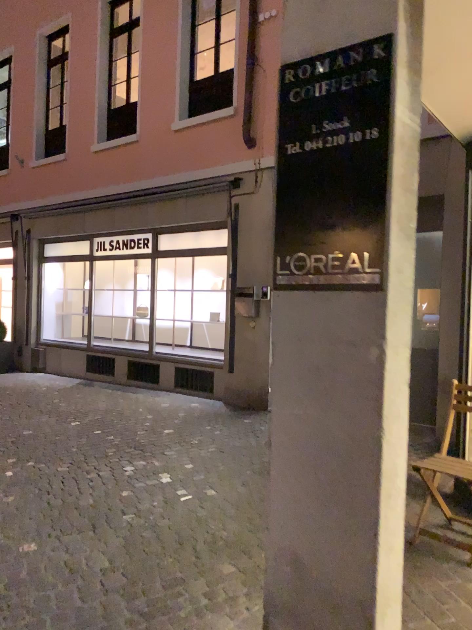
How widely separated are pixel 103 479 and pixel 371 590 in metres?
3.00

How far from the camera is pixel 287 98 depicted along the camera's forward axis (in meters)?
1.53

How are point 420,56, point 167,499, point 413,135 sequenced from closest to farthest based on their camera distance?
point 413,135 < point 420,56 < point 167,499

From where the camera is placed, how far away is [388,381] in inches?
52.8

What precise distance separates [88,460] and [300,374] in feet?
11.4

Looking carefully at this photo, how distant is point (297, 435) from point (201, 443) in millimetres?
3665

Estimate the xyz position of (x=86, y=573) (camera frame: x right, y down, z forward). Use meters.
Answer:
(-0.74, 1.32, 2.59)

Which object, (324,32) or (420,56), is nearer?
(324,32)

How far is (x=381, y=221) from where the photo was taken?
133 centimetres

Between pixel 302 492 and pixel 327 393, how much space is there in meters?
0.29

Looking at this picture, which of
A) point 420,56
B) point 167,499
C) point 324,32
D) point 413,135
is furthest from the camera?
point 167,499

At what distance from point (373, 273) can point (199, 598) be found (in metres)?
1.80

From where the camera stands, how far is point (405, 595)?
227cm

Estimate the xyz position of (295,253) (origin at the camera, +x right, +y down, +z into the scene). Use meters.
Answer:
(0.17, -0.16, 1.48)

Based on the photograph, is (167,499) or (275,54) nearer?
(275,54)

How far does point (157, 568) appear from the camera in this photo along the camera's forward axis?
264 cm

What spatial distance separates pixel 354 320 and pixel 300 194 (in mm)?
390

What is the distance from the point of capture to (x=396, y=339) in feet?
4.33

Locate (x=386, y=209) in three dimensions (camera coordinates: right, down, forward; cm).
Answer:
(38, -25, 133)

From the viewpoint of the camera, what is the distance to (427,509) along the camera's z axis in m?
3.11

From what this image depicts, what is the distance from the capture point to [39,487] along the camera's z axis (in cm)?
380

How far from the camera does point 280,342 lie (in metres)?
1.51
